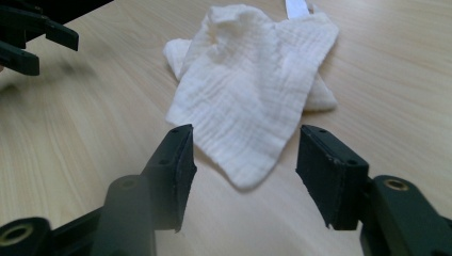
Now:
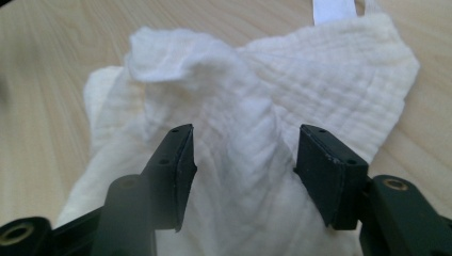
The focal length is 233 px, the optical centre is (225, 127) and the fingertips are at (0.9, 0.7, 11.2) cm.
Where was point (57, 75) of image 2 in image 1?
[128, 55]
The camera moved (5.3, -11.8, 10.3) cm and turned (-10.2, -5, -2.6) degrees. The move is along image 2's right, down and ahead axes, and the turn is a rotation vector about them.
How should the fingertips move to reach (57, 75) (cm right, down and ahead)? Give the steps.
Match in image 1: (128, 55)
Lens distortion: small
With the camera's turn undone = (128, 55) rotated by (10.2, 5, 2.6) degrees = (149, 5)
Disparity in x = 149 - 57 = 92 px
Pixels from centre = 149 - 225 = -76 px
Depth = (focal length * move right - pixels from centre * move ahead) / disparity = (233 * 5.3 - (-76) * 10.3) / 92 = (1234.9 - (-782.8)) / 92 = 2017.7 / 92 = 21.9 cm
Right of the camera: about -16.1 cm
Down from the camera: about -5.0 cm
From the fingertips = (right, down, depth) - fingertips = (-16.1, -5.0, 21.9) - (0.9, 0.7, 11.2) = (-17.0, -5.7, 10.7) cm
Would the fingertips close on that exact spot? no
